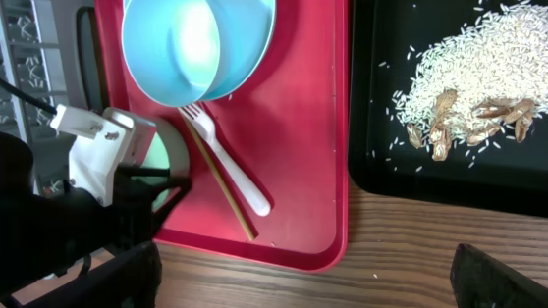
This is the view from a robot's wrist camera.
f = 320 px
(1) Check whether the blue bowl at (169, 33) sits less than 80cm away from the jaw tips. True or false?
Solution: true
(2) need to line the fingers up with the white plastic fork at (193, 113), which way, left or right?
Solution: It's left for the white plastic fork at (193, 113).
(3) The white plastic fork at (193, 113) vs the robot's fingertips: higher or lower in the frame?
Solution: The white plastic fork at (193, 113) is higher in the frame.
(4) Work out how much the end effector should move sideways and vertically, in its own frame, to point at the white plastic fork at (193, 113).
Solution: The gripper should go 129mm left and 50mm down.
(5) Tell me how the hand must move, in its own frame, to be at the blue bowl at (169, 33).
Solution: You'd move 154mm left, 34mm up and 298mm forward.
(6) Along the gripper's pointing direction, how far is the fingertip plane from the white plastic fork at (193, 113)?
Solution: 270mm ahead.
